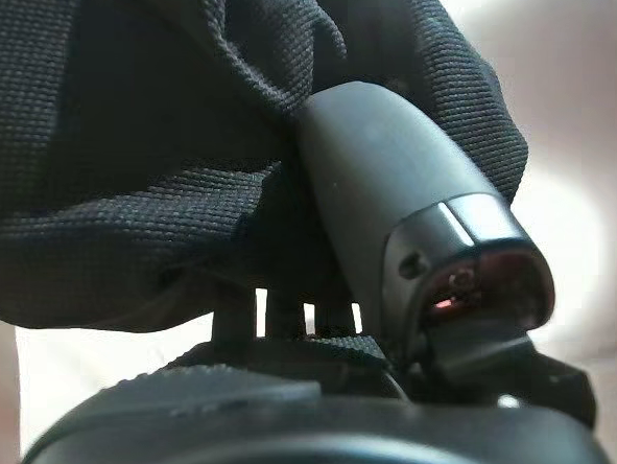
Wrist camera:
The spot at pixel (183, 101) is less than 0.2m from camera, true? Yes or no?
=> yes
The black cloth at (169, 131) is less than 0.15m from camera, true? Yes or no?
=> yes
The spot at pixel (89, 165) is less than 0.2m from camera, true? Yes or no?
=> yes
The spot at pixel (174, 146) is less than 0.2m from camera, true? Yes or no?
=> yes
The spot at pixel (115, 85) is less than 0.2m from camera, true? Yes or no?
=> yes
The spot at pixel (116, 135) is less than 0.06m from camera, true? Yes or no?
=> no
